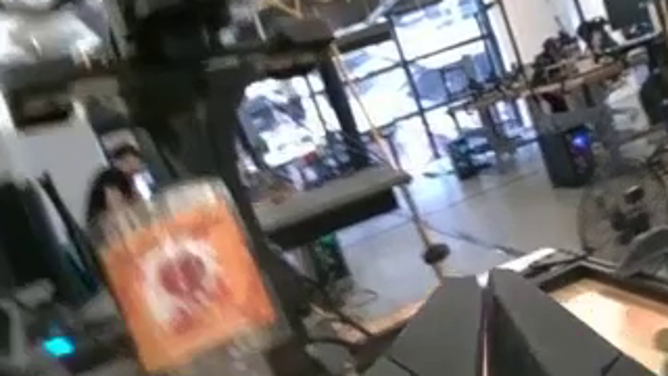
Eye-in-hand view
In the real scene, the surface at x=360, y=26 and the surface at x=454, y=186 are separated by 5 feet, point to point.
The surface at x=518, y=69 appears at a camera distance of 17 feet.
The Euclidean distance from the surface at x=439, y=118 to the surface at x=99, y=76 measures 17 feet.
The 3D distance between the surface at x=316, y=316 and the surface at x=581, y=138 comes to 14 feet.
The z-distance from the camera to the surface at x=454, y=186 is 19 feet.
Measured from the camera, the farther of the surface at x=99, y=76 and the surface at x=316, y=316 is the surface at x=316, y=316.
The z-distance from the camera to the surface at x=360, y=26 is 18 feet.
The surface at x=439, y=118 has a depth from the camera of 18 feet.
